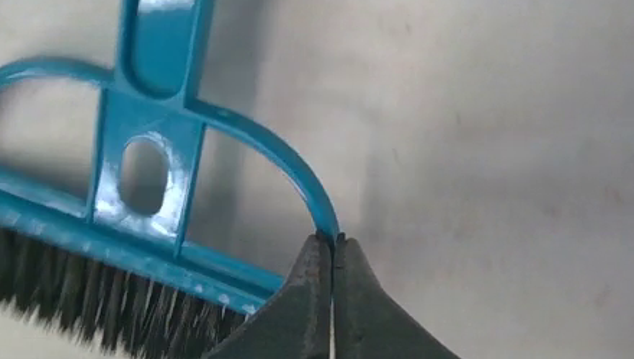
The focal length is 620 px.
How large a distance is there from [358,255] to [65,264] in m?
0.09

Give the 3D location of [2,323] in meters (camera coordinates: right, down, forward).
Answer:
(-0.097, 0.044, 0.194)

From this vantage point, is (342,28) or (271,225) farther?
(271,225)

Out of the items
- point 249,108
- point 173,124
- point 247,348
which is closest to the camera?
point 247,348

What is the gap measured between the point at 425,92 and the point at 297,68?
0.114 ft

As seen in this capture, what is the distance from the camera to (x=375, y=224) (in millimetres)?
182

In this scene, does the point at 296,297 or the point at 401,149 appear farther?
the point at 401,149

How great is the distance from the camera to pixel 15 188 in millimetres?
169

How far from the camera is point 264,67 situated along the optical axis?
0.532 ft

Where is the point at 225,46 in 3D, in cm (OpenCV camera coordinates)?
(-2.3, -3.4, 16.0)

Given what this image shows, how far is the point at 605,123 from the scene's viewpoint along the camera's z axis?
6.72 inches

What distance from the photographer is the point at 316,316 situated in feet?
0.32

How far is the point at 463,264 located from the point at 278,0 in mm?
95

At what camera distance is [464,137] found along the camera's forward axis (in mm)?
172

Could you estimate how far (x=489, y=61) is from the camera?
0.16 m

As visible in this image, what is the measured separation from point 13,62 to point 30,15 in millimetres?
14

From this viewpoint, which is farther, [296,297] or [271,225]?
[271,225]

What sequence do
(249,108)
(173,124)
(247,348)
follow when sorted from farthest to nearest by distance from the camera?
(249,108) > (173,124) > (247,348)

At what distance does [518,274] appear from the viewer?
191 millimetres

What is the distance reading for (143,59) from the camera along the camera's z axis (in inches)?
5.52

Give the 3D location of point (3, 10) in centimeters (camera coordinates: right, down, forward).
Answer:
(-7.7, -4.2, 15.5)

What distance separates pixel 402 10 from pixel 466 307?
9.5cm
